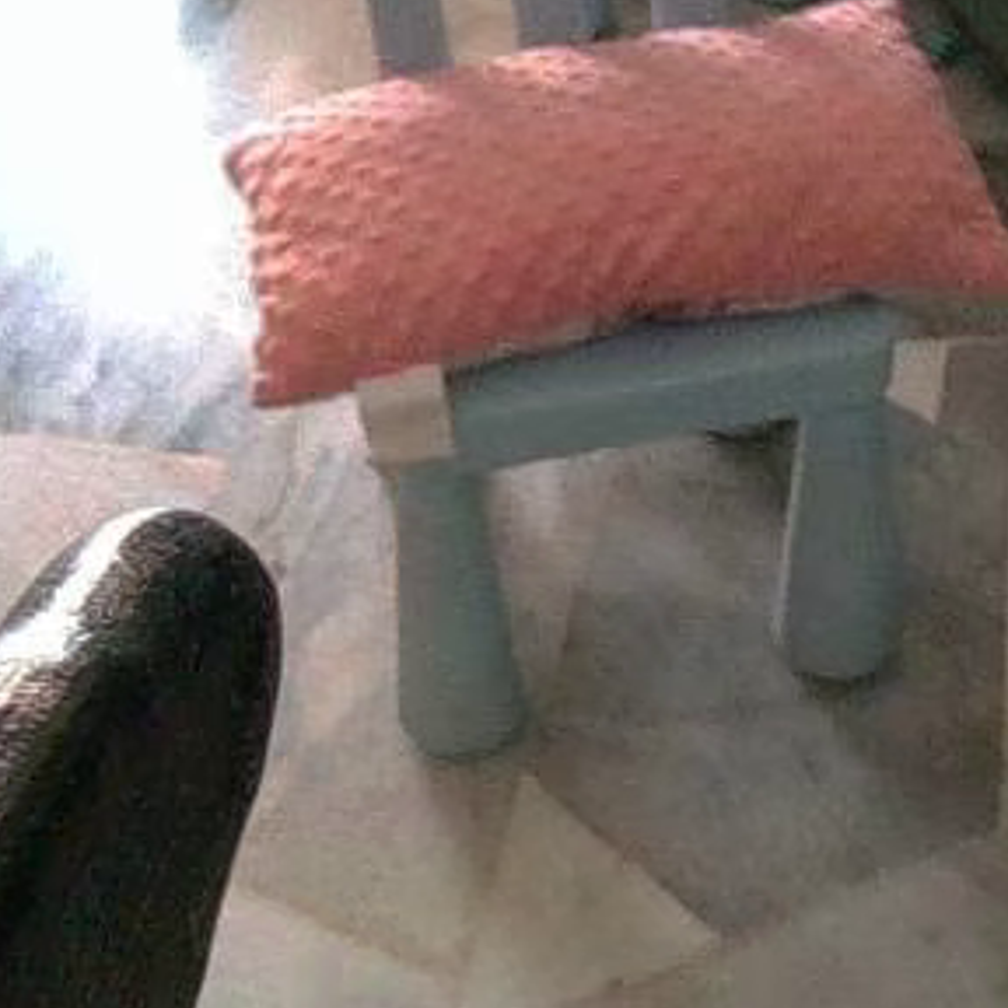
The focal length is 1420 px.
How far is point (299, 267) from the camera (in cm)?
74.5
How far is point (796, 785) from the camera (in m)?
0.931
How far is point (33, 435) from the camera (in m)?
1.184
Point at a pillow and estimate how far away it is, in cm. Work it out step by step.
Position in the image: (456, 215)
Edges: (252, 249), (961, 142)
Span in the image = sqrt((961 - 252)^2 + (249 - 142)^2) = 717 px
Actual span: about 39.8 cm
Depth = focal length * actual span / span in the image = 1420 * 39.8 / 717 = 78.8 cm
